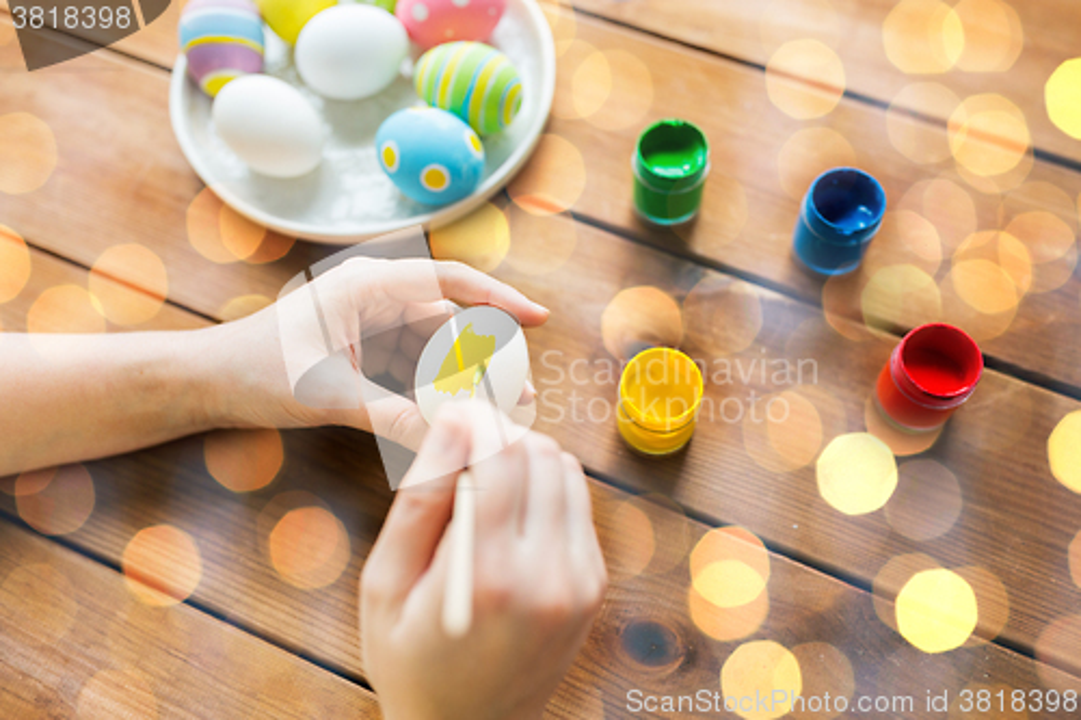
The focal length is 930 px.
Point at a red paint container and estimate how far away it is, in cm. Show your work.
Position in the image: (928, 377)
Endpoints: (891, 418), (967, 336)
Span in pixels = sqrt((967 - 891)^2 + (418 - 336)^2) = 112 px
Physical span ≈ 4.6 cm
Depth = focal length * physical span / span in pixels = 930 * 4.6 / 112 = 38.2 cm
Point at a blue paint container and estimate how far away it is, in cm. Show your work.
Position in the image: (839, 221)
Endpoints: (816, 271), (861, 171)
Span in pixels = sqrt((861 - 816)^2 + (271 - 171)^2) = 110 px
Physical span ≈ 4.8 cm
Depth = focal length * physical span / span in pixels = 930 * 4.8 / 110 = 40.6 cm
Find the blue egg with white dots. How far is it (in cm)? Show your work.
Position in the image: (431, 154)
Endpoints: (379, 126), (478, 182)
Span in pixels = sqrt((478 - 379)^2 + (182 - 126)^2) = 114 px
Physical span ≈ 4.9 cm
Depth = focal length * physical span / span in pixels = 930 * 4.9 / 114 = 40.0 cm
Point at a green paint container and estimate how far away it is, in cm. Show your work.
Position in the image: (669, 171)
Endpoints: (662, 223), (677, 120)
Span in pixels = sqrt((677 - 662)^2 + (223 - 120)^2) = 104 px
Physical span ≈ 4.7 cm
Depth = focal length * physical span / span in pixels = 930 * 4.7 / 104 = 42.0 cm
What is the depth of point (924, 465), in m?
0.389
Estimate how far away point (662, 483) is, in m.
0.388
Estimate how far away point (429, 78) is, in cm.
41.1
